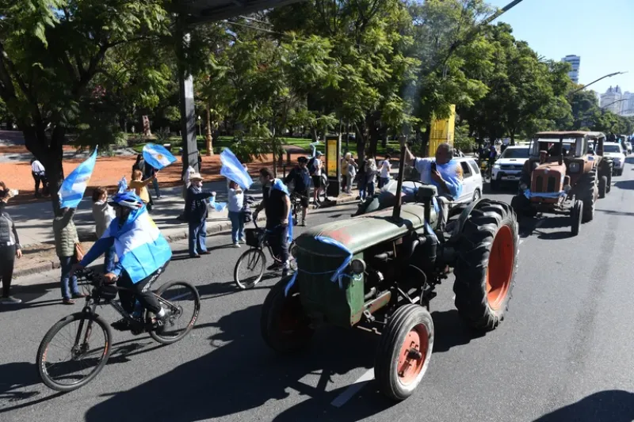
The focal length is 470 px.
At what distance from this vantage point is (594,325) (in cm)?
566

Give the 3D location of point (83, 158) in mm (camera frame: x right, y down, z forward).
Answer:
(-14112, -3163, 28125)

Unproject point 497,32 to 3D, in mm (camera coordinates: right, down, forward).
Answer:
(11768, -11690, 30359)

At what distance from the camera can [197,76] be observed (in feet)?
32.2

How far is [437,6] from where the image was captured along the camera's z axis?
1683 cm

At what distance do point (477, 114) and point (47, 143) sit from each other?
93.2 ft

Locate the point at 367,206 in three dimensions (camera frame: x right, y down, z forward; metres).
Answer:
(0.66, -0.06, 6.08)

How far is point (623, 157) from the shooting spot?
2459 cm

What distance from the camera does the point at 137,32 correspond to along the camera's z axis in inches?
354

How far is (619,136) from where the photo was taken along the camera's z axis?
144 feet

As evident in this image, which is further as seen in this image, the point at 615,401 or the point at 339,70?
the point at 339,70

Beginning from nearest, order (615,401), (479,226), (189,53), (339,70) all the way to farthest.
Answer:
(615,401)
(479,226)
(189,53)
(339,70)

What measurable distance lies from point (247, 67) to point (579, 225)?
8.47 meters

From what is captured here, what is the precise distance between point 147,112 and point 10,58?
27327 mm

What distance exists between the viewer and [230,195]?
9.20 metres

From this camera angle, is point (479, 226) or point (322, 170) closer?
point (479, 226)

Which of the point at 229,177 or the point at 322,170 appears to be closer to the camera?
the point at 229,177

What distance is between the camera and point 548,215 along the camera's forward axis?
12.8 meters

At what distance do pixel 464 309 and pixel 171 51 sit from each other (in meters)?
7.87

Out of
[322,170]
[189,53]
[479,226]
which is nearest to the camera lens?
[479,226]

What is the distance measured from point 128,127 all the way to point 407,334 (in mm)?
52941

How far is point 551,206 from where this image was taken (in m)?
11.4

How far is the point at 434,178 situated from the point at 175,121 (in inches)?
1588
